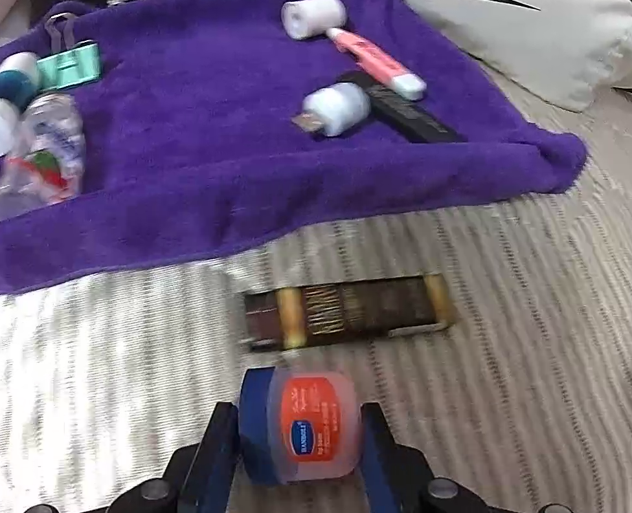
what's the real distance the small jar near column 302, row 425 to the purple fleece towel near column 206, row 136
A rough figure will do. 15 centimetres
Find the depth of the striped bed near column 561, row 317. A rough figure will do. 16 centimetres
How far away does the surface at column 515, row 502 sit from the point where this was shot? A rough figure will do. 11 centimetres
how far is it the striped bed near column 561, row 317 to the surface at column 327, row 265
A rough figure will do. 11 centimetres
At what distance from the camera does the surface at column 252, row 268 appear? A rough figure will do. 15 centimetres
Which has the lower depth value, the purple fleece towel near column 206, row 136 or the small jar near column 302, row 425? The small jar
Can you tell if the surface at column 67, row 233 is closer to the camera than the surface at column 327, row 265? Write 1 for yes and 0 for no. 1
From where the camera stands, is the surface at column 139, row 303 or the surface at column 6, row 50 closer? The surface at column 139, row 303
